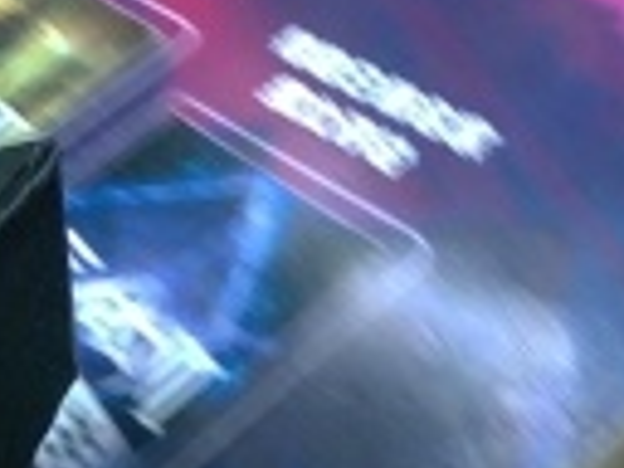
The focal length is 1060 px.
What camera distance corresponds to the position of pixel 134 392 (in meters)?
0.116

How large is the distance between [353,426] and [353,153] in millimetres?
32

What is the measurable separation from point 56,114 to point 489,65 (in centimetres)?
5.6

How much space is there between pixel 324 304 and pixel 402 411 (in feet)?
0.049

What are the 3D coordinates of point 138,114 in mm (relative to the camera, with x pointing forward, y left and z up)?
(134, 21, 15)

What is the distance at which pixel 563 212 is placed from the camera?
0.113 meters

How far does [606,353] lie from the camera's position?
0.344 feet

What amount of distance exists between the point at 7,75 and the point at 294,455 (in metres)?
0.067

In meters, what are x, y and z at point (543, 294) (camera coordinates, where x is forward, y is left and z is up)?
(0.110, -0.024, -0.006)

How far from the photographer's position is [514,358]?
0.352 ft

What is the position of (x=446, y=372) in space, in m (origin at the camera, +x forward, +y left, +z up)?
(0.108, -0.014, -0.014)

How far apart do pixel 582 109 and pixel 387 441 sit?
0.043m

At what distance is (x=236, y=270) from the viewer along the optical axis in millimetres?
120

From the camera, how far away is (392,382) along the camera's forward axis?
0.359 feet

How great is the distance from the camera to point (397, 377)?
0.110m

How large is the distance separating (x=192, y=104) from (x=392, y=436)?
5.0 centimetres

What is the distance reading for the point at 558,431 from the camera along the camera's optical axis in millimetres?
103

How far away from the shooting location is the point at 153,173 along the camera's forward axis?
129 millimetres
